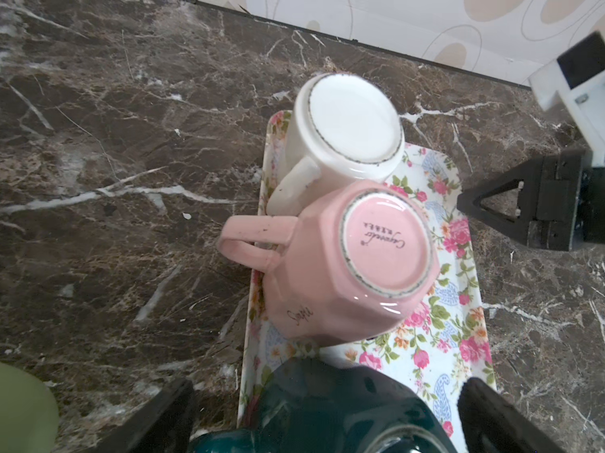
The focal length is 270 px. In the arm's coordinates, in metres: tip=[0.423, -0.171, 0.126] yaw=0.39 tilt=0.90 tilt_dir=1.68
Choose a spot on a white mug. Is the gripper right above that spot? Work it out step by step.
White mug: pixel (345, 125)
Going straight down, the gripper lands at: (272, 379)
Error right in the picture ≈ 0.022 m
Error up in the picture ≈ 0.140 m
Picture right, in the arm's axes = (cos(yaw), sin(yaw)) = (cos(0.39), sin(0.39)) = (0.925, 0.380)
Picture up, in the arm's axes = (-sin(yaw), cos(yaw)) = (-0.380, 0.925)
Move = error right × picture right + error up × picture up = 0.022 × (0.925, 0.380) + 0.140 × (-0.380, 0.925) = (-0.033, 0.138) m
Goal = tip + move = (0.423, -0.171) + (-0.033, 0.138) = (0.390, -0.033) m
Distance to move = √((-0.033)² + 0.138²) = 0.142 m
Lined up (within 0.02 m)? 0.142 ≥ 0.02, so no
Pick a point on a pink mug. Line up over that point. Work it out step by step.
Pink mug: pixel (353, 267)
Going straight down, the gripper lands at: (272, 379)
Error right in the picture ≈ 0.012 m
Error up in the picture ≈ 0.046 m
Picture right, in the arm's axes = (cos(yaw), sin(yaw)) = (cos(0.39), sin(0.39)) = (0.925, 0.380)
Picture up, in the arm's axes = (-sin(yaw), cos(yaw)) = (-0.380, 0.925)
Move = error right × picture right + error up × picture up = 0.012 × (0.925, 0.380) + 0.046 × (-0.380, 0.925) = (-0.006, 0.047) m
Goal = tip + move = (0.423, -0.171) + (-0.006, 0.047) = (0.417, -0.124) m
Distance to move = √((-0.006)² + 0.047²) = 0.047 m
Lined up to begin with (within 0.02 m)? 0.047 ≥ 0.02, so no
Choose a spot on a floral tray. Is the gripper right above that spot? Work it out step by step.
Floral tray: pixel (457, 326)
Going straight down, the gripper lands at: (272, 379)
Error right in the picture ≈ 0.172 m
Error up in the picture ≈ 0.039 m
Picture right, in the arm's axes = (cos(yaw), sin(yaw)) = (cos(0.39), sin(0.39)) = (0.925, 0.380)
Picture up, in the arm's axes = (-sin(yaw), cos(yaw)) = (-0.380, 0.925)
Move = error right × picture right + error up × picture up = 0.172 × (0.925, 0.380) + 0.039 × (-0.380, 0.925) = (0.144, 0.101) m
Goal = tip + move = (0.423, -0.171) + (0.144, 0.101) = (0.567, -0.070) m
Distance to move = √(0.144² + 0.101²) = 0.176 m
Lined up (within 0.02 m)? 0.176 ≥ 0.02, so no
